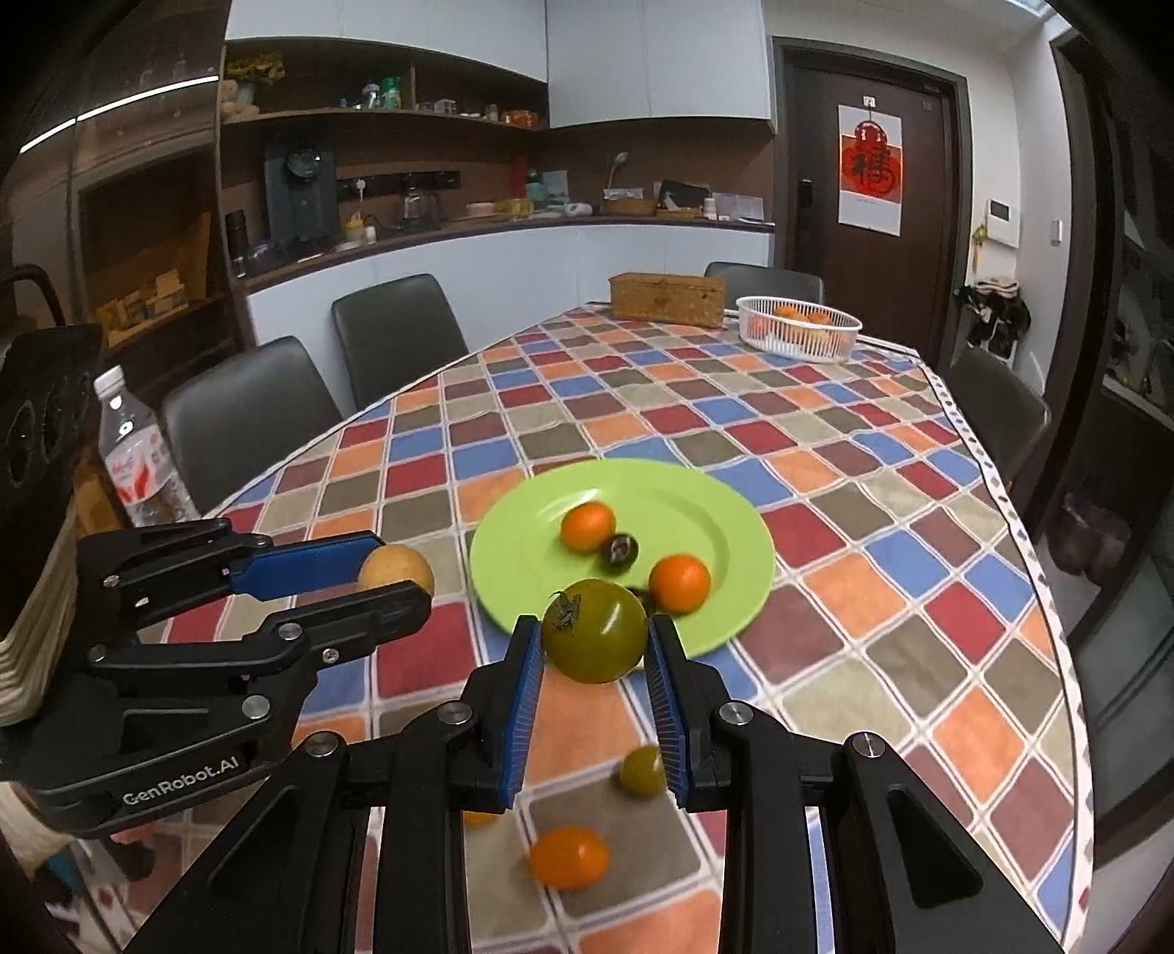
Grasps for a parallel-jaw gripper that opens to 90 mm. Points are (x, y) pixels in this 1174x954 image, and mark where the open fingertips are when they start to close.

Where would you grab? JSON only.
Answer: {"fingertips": [[515, 885], [623, 836]]}

